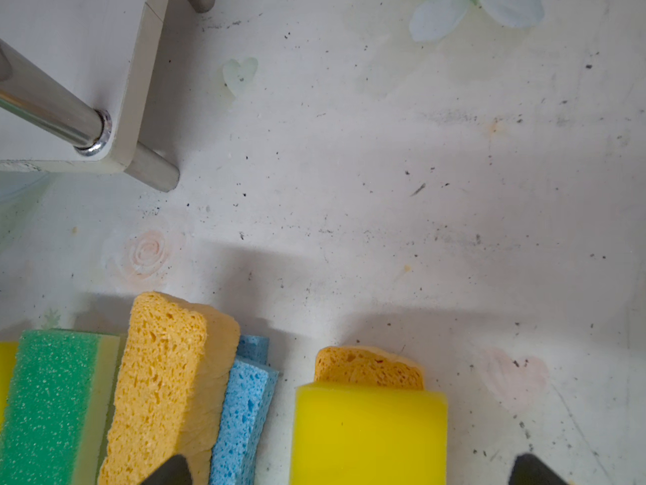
- To get the green sponge at pixel (x=66, y=363) out of the picture by the longest sideways route, do I slide it left or right?
- Right
- If you sort the green sponge at pixel (x=66, y=363) and the yellow sponge at pixel (x=182, y=338) by x ascending, which is at index 0, the green sponge at pixel (x=66, y=363) or the yellow sponge at pixel (x=182, y=338)?
- The green sponge
- If the arm was aimed at the smooth bright-yellow sponge at pixel (x=368, y=460) but stopped at the yellow sponge at pixel (x=182, y=338), on which side of its target did it miss, left or right?
- Left
